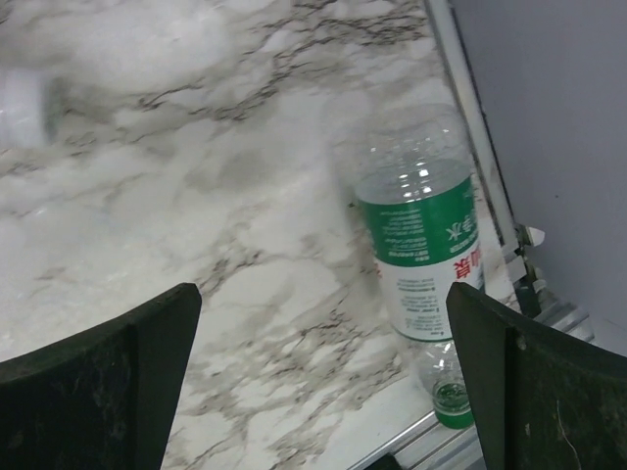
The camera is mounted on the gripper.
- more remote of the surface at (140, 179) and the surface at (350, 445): The surface at (350, 445).
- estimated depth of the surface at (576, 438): 6.6 cm.
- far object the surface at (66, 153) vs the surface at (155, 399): The surface at (66, 153).
